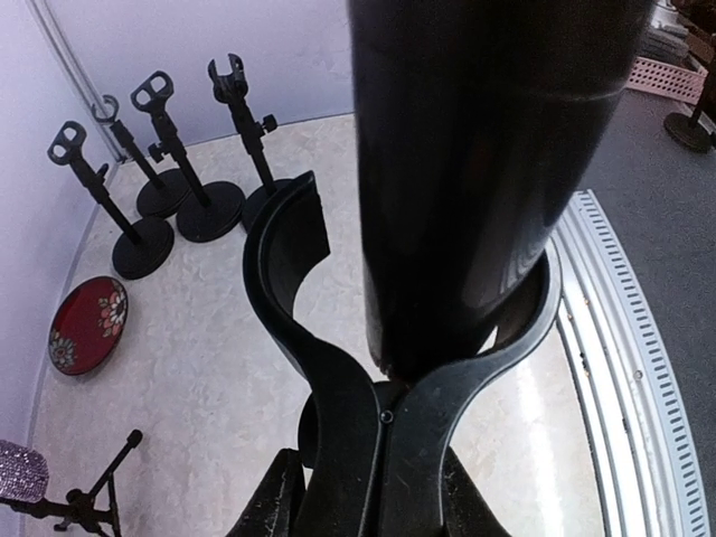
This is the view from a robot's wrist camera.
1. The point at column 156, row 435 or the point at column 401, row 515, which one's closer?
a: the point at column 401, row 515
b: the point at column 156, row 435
a
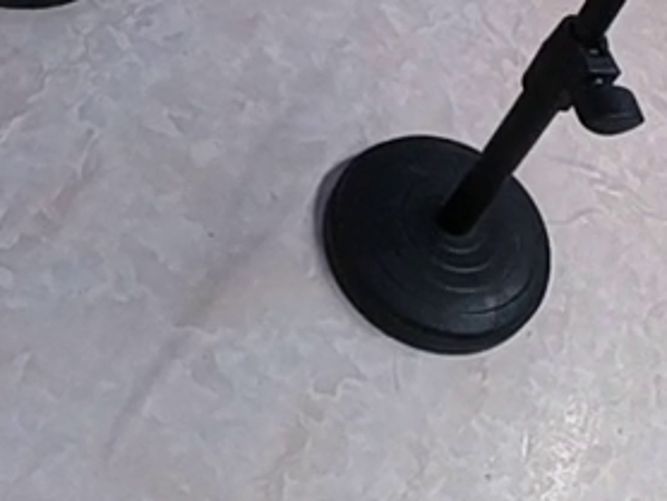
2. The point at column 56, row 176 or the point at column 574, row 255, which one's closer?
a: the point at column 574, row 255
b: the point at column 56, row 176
b
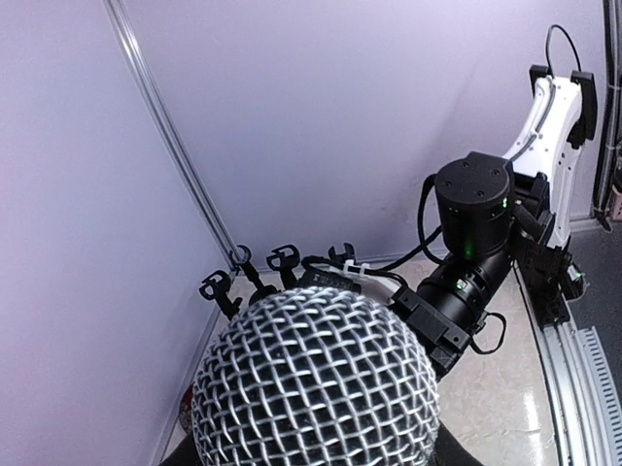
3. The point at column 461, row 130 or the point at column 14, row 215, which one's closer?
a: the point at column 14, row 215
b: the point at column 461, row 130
a
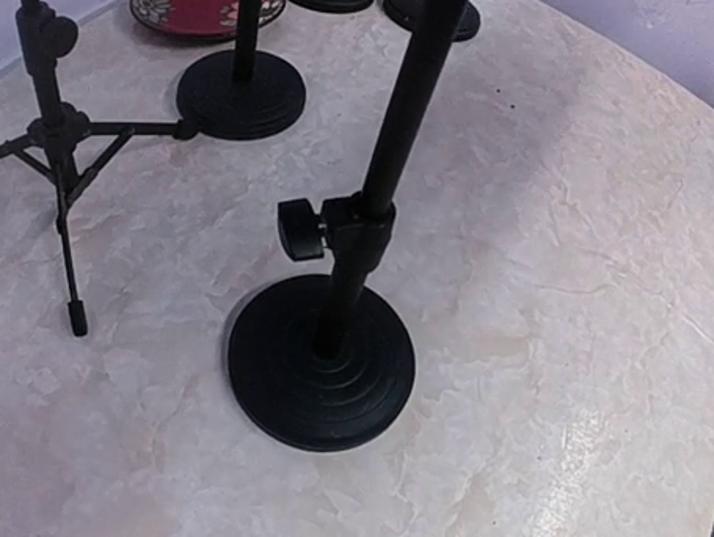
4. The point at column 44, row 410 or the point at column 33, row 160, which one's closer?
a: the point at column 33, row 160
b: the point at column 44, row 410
b
